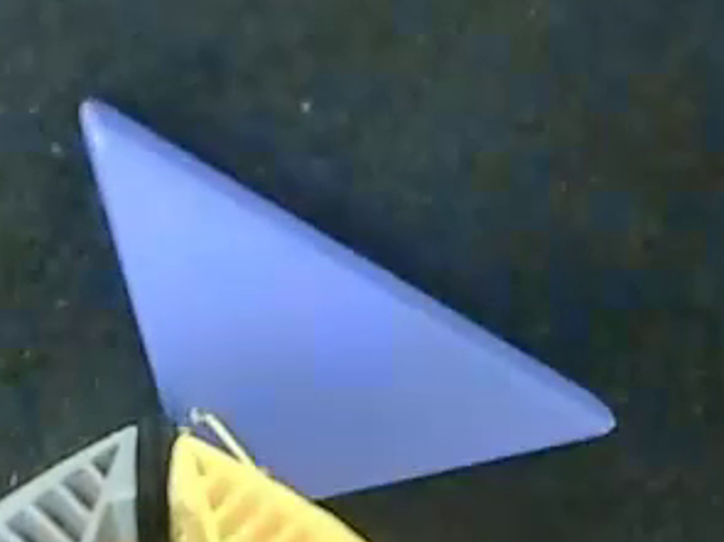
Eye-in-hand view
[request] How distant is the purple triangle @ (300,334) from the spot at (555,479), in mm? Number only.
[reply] 40
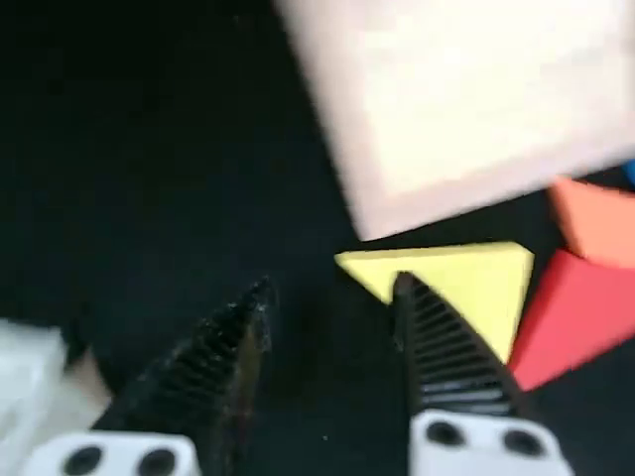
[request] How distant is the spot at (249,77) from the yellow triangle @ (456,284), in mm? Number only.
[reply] 104
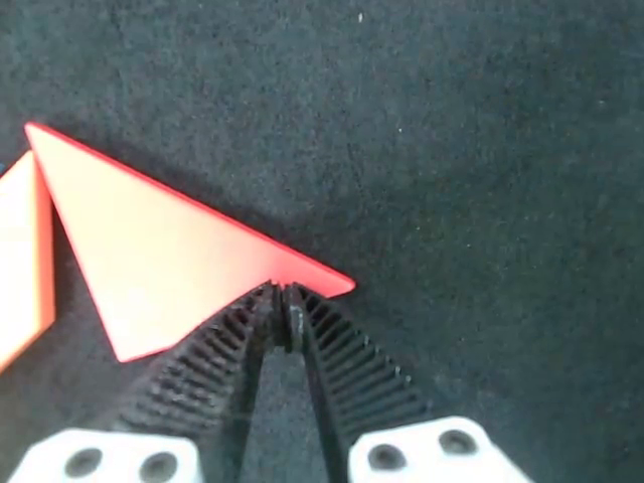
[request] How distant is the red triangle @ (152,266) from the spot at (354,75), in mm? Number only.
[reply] 75
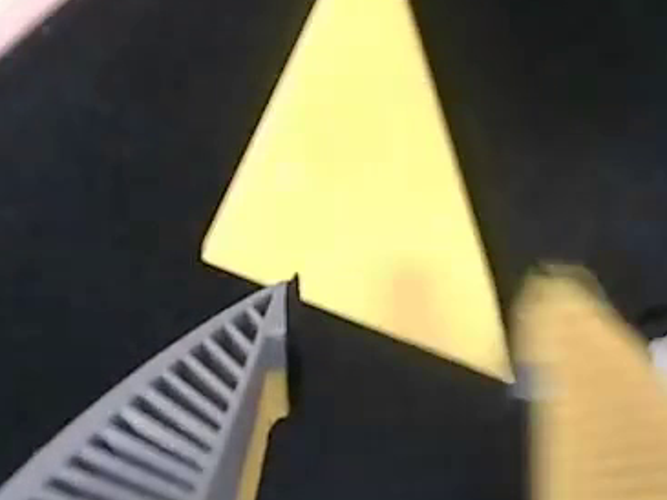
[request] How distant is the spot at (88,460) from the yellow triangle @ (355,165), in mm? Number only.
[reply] 79
